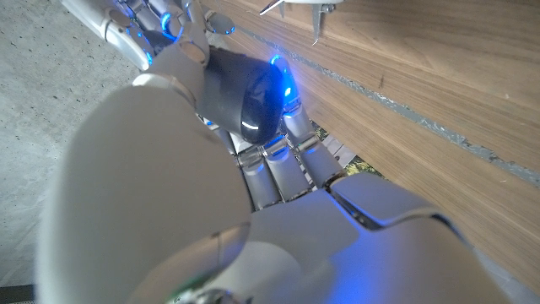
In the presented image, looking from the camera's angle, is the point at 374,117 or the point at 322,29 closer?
the point at 322,29

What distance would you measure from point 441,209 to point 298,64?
1.254 ft

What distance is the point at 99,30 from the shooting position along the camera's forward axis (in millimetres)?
136

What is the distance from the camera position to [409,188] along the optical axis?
1.316 feet

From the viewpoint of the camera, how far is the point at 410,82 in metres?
0.216

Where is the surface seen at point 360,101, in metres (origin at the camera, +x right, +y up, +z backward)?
(0.162, 0.086, -0.323)

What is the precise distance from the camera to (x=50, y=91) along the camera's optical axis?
2.066 ft

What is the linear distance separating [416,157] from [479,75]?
17.5cm

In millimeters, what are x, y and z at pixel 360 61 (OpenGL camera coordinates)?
(128, 118, -255)

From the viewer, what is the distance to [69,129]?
706 mm

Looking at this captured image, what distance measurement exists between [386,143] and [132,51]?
0.388m

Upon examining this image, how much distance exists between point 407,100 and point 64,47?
92.3 cm

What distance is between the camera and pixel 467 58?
0.513ft

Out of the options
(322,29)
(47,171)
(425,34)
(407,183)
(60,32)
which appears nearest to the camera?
(425,34)

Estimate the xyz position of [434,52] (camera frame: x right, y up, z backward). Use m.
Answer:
(0.154, 0.087, -0.173)

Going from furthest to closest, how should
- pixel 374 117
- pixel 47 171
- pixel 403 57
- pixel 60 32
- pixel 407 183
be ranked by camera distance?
pixel 47 171 → pixel 60 32 → pixel 407 183 → pixel 374 117 → pixel 403 57

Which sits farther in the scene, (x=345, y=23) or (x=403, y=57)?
(x=345, y=23)

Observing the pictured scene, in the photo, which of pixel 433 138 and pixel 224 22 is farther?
pixel 433 138

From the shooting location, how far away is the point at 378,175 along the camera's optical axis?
47.3cm

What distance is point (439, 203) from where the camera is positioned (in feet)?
1.145

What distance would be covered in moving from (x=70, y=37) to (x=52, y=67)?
109 millimetres

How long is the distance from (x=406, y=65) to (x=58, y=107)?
98.8 centimetres

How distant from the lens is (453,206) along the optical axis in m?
0.320
